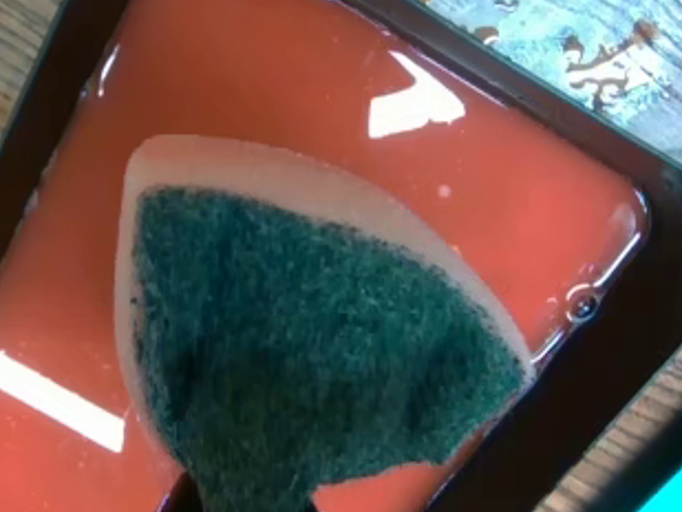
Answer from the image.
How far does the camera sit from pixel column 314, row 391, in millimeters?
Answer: 80
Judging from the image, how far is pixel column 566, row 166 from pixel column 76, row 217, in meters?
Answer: 0.152
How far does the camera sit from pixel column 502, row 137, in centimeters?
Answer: 22.1
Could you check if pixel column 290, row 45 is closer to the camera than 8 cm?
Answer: No.
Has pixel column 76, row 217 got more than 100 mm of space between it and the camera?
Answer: Yes.
